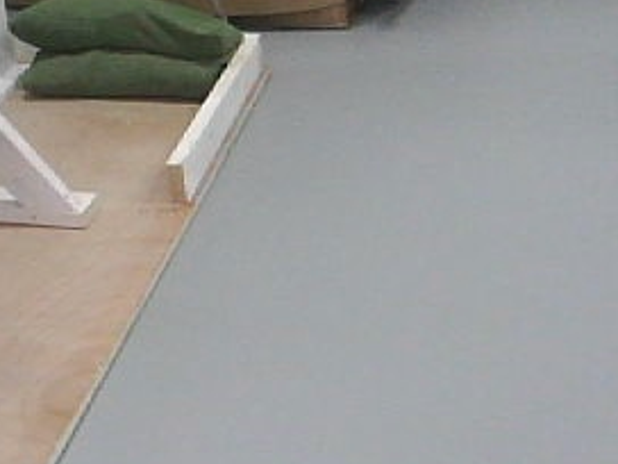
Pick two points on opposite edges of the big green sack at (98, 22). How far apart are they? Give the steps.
Actual size ≈ 47.6 cm
Opposite edges: (15, 17), (237, 31)
Size in pixels = √((237 - 15)² + (31 - 17)²) = 222 px
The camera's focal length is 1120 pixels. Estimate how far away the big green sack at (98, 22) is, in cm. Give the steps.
Distance = focal length × actual size / size in pixels = 1120 × 47.6 / 222 = 240.1 cm
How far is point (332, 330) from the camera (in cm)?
175.9
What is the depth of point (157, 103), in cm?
244.4
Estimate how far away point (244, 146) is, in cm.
230.0
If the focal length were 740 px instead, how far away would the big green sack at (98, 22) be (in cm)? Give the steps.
Distance = focal length × actual size / size in pixels = 740 × 47.6 / 222 = 158.7 cm
